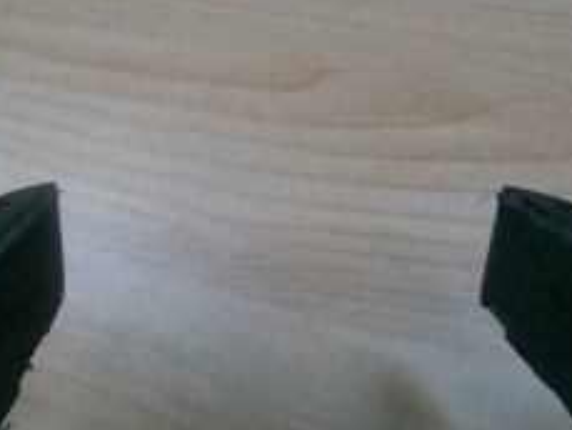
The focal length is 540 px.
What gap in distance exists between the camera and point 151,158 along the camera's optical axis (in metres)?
0.157

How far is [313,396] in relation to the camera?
4.76 inches

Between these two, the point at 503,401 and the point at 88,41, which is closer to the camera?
the point at 503,401

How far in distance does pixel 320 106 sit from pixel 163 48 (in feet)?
0.199

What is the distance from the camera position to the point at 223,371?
123 millimetres

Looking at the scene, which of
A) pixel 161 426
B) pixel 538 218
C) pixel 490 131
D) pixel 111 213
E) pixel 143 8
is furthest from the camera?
pixel 143 8

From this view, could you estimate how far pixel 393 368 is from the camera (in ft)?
0.412

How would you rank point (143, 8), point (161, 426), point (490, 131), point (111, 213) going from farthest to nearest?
point (143, 8) > point (490, 131) > point (111, 213) > point (161, 426)

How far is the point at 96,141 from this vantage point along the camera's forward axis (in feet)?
0.524

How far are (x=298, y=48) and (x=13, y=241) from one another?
0.445 ft

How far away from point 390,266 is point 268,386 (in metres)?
0.043

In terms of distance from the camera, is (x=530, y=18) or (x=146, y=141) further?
(x=530, y=18)

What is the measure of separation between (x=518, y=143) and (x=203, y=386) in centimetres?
11.2

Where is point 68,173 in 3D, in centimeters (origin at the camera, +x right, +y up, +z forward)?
(-6.4, 1.2, 15.2)

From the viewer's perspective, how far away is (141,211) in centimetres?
14.6

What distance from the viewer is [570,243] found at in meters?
0.080

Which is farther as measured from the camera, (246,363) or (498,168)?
(498,168)

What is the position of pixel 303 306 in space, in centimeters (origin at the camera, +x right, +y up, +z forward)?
(0.4, -2.2, 13.3)

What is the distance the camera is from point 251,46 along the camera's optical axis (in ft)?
0.612

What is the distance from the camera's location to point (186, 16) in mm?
196

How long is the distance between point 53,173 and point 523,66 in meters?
0.152

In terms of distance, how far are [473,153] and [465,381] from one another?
67 mm

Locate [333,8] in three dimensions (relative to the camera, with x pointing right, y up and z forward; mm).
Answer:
(17, 76, 200)
